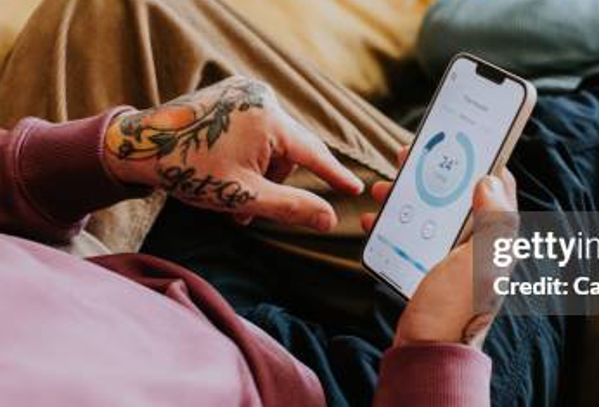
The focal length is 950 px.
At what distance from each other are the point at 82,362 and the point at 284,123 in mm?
321

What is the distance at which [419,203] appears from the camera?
0.87 meters

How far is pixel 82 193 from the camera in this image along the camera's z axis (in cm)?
78

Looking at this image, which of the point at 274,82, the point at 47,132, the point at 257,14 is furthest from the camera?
the point at 257,14

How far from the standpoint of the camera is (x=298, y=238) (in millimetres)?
980

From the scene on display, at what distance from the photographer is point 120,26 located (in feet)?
3.06

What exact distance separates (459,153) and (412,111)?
1.67ft

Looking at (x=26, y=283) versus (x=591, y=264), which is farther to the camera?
(x=591, y=264)

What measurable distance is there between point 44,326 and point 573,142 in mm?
645

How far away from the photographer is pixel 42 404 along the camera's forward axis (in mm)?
467

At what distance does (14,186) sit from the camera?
2.55ft

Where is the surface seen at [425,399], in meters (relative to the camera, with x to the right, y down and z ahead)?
(0.08, 0.13, 0.62)

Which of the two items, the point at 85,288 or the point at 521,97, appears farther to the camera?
the point at 521,97

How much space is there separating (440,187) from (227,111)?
0.68 ft

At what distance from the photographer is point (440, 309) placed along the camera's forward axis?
2.16ft

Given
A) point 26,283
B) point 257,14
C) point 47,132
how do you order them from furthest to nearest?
point 257,14
point 47,132
point 26,283

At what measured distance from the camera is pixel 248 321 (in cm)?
81

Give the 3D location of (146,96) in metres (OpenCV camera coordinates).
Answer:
(-0.15, -0.10, 0.93)

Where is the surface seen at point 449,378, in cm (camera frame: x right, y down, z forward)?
(10, 12, 63)

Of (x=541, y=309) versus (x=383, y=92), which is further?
(x=383, y=92)

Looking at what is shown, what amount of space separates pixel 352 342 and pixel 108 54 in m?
0.37

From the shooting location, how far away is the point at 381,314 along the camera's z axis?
2.84 feet

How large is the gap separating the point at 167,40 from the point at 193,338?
390 mm
